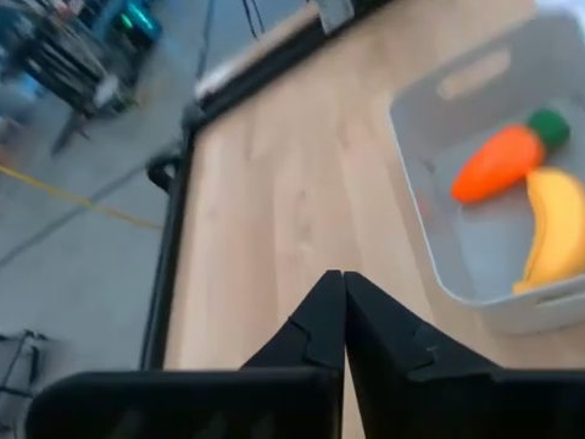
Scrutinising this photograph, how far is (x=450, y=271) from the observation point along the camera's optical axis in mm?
243

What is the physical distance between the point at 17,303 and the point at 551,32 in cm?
378.1

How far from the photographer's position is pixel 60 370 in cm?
225.6

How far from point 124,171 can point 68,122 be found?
217.0 cm

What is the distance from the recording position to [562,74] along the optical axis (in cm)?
28.9

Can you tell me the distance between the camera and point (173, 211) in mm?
582

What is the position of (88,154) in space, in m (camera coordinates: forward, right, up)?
(4.081, -2.070, 0.662)

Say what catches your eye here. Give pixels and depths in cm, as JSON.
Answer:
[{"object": "banana", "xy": [561, 226], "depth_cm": 23.3}, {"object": "carrot", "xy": [499, 165], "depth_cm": 28.0}]

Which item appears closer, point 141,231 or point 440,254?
point 440,254

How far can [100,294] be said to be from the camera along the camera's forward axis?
95.83 inches

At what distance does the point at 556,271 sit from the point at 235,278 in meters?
0.31

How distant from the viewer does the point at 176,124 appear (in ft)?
10.25

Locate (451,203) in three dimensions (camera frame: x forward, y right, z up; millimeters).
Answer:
(322, 132, 14)

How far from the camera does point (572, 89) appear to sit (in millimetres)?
292

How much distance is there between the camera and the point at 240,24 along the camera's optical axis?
344.0 cm

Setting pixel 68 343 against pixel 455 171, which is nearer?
pixel 455 171

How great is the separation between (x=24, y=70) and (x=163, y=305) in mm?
4455

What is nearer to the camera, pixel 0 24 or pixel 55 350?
pixel 55 350
